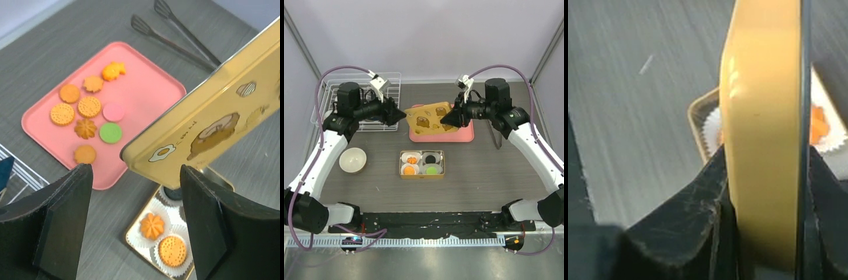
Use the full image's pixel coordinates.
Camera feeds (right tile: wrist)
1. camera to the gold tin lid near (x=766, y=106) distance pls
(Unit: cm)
8.1 cm
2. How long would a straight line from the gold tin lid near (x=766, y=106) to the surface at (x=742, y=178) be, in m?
0.015 m
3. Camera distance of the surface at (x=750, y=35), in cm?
8.2 cm
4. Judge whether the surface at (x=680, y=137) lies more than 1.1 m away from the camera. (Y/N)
N
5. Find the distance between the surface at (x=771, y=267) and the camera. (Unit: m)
0.101 m
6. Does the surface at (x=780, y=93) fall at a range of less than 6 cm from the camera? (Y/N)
N
